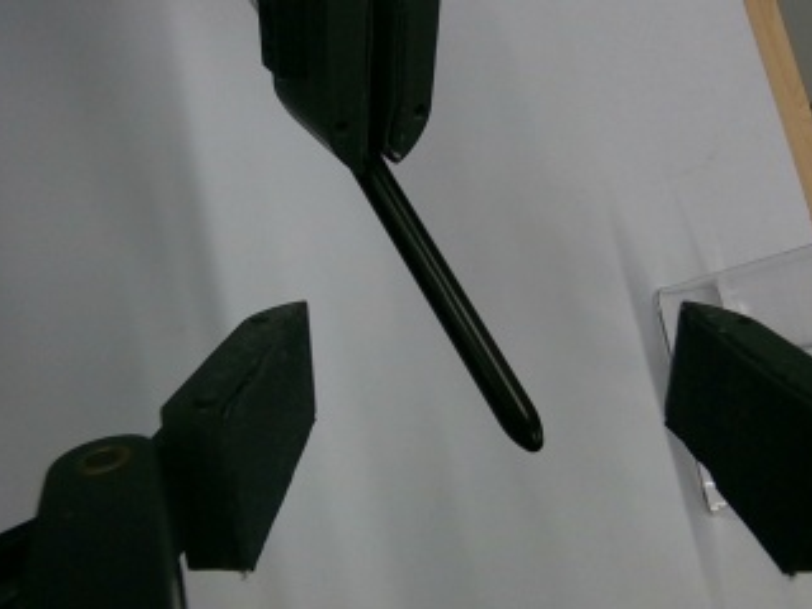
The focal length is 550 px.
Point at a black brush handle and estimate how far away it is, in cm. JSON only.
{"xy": [473, 338], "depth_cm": 10.6}
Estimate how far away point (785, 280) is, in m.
0.248
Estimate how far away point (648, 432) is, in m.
0.289
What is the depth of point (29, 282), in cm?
17.8
